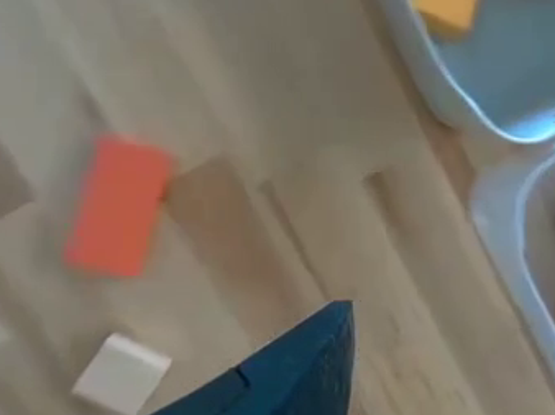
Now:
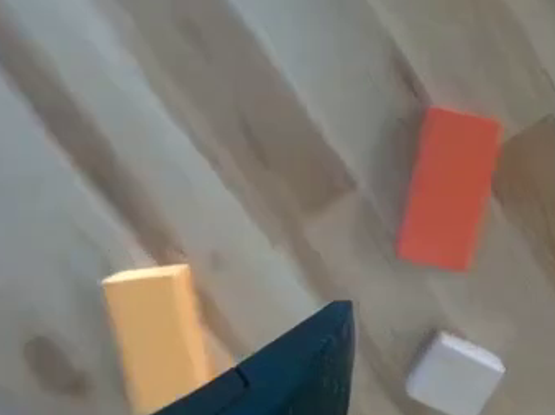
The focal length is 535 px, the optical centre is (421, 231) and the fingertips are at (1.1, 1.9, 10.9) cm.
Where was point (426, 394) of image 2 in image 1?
[94, 391]
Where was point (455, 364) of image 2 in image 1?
[125, 364]
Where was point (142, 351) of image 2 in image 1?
out of view
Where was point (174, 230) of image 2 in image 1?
out of view
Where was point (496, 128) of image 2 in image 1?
[172, 160]
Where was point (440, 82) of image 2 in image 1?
[125, 119]
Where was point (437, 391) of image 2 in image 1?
[105, 388]
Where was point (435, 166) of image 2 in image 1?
[104, 186]
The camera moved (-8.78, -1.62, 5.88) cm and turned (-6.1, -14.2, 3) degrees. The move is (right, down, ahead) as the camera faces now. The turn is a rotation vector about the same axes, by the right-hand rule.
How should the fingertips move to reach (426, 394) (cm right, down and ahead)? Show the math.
Match in image 1: (94, 391)
Lens distortion: small
With the camera's turn undone = (94, 391) rotated by (6.1, 14.2, -3) degrees = (267, 329)
Parallax in x = 267 − 426 = -159 px
Pixels from centre = 267 − 421 = -154 px
Depth = (focal length × move right − pixels from centre × move ahead) ÷ parallax = (535 × (-8.78) − (-154) × 5.88) ÷ (-159) = (-4697.3 − (-905.52)) ÷ (-159) = -3791.78 ÷ (-159) = 23.8 cm
Right of the camera = (x − centre x) × depth ÷ focal length = (426 − 421) × 23.8 ÷ 535 = 0.2 cm
Down from the camera = (y − centre y) × depth ÷ focal length = (394 − 231) × 23.8 ÷ 535 = 7.3 cm
Offset = (right, down, depth) − fingertips = (0.2, 7.3, 23.8) − (1.1, 1.9, 10.9) = (-0.9, 5.4, 12.9) cm
Between the fingers? no
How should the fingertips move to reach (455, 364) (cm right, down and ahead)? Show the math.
Match in image 1: (125, 364)
Lens distortion: small
With the camera's turn undone = (125, 364) rotated by (6.1, 14.2, -3) degrees = (289, 305)
Parallax in x = 289 − 455 = -166 px
Pixels from centre = 289 − 421 = -132 px
Depth = (focal length × move right − pixels from centre × move ahead) ÷ parallax = (535 × (-8.78) − (-132) × 5.88) ÷ (-166) = (-4697.3 − (-776.16)) ÷ (-166) = -3921.14 ÷ (-166) = 23.6 cm
Right of the camera = (x − centre x) × depth ÷ focal length = (455 − 421) × 23.6 ÷ 535 = 1.5 cm
Down from the camera = (y − centre y) × depth ÷ focal length = (364 − 231) × 23.6 ÷ 535 = 5.9 cm
Offset = (right, down, depth) − fingertips = (1.5, 5.9, 23.6) − (1.1, 1.9, 10.9) = (0.4, 4.0, 12.7) cm
Between the fingers? no
